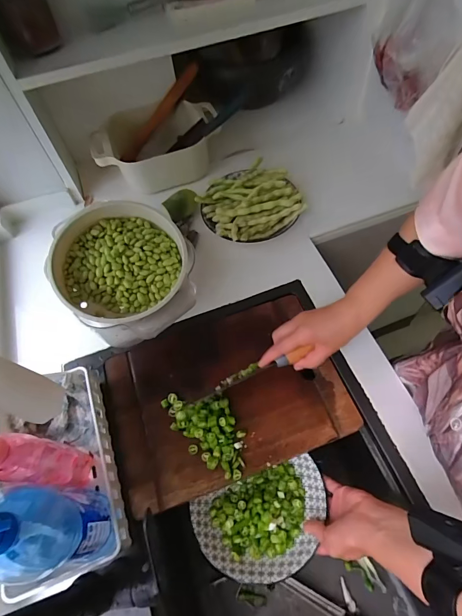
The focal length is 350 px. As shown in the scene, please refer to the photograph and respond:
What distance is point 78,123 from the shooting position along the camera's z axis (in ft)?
2.837

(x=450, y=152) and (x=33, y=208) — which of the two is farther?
(x=33, y=208)

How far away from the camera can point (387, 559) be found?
1.282 feet

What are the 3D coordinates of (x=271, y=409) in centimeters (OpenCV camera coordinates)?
(6.5, 16.3, 56.5)

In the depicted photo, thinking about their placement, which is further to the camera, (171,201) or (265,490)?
(171,201)

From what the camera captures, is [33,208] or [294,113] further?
[294,113]

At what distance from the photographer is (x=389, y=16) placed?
0.706 meters

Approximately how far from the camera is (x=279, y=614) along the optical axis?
22.81 inches

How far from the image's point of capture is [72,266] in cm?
61.6

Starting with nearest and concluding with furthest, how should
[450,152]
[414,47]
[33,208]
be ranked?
[414,47]
[450,152]
[33,208]

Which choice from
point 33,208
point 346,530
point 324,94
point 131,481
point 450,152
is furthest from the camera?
point 324,94

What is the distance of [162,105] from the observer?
0.885 meters

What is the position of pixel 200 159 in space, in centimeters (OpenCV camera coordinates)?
(-6.9, -33.9, 81.0)

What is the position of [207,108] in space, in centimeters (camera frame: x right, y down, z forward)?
(-5.5, -47.4, 84.3)

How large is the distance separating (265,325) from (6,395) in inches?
16.24

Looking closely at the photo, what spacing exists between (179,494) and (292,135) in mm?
879

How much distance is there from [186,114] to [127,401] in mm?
680

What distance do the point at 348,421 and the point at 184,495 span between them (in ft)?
0.875

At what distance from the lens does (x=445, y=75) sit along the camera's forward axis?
1.969 ft

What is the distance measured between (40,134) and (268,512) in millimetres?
765

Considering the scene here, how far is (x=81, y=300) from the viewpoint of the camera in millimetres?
615

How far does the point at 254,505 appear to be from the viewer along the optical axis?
531 millimetres

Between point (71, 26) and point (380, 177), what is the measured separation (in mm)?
868
